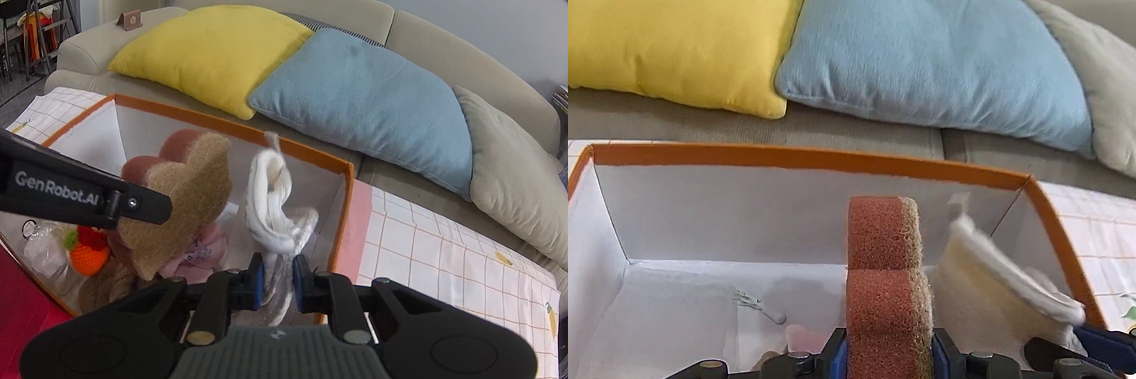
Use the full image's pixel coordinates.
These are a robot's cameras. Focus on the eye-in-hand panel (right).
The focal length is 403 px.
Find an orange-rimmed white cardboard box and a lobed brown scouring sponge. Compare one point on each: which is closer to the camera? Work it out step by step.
Orange-rimmed white cardboard box: at (805, 163), depth ≈ 22.7 cm
Lobed brown scouring sponge: at (887, 314), depth ≈ 13.7 cm
Comparison: 13.7 < 22.7
Closer to the camera: lobed brown scouring sponge
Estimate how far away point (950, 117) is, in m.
0.434
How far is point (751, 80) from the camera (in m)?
0.356
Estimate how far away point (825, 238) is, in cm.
28.5
